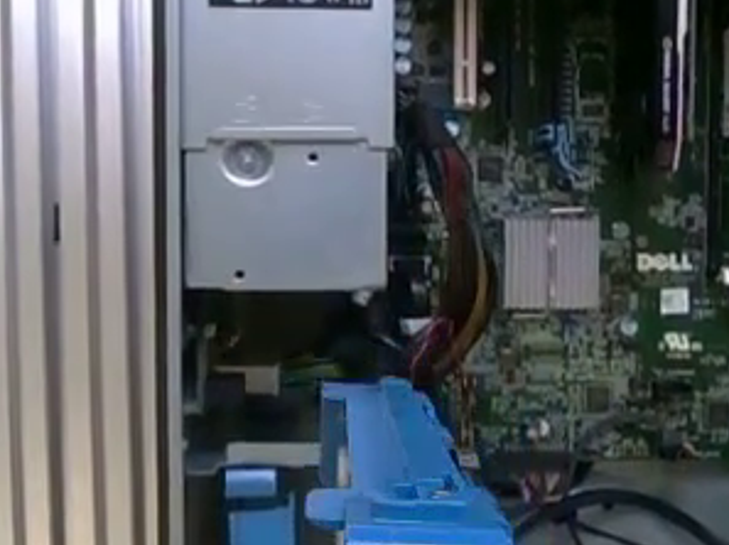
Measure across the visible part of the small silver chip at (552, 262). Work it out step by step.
Actual size ≈ 4.4 cm
Endpoints: (552, 214), (552, 310)
Size in pixels = 310 - 214 = 96 px
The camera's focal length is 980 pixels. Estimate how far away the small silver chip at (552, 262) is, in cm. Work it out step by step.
Distance = focal length × actual size / size in pixels = 980 × 4.4 / 96 = 44.9 cm
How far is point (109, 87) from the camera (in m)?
0.478
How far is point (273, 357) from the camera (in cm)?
38.0
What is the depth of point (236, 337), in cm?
36.5
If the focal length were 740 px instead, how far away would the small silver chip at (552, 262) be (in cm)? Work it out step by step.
Distance = focal length × actual size / size in pixels = 740 × 4.4 / 96 = 33.9 cm
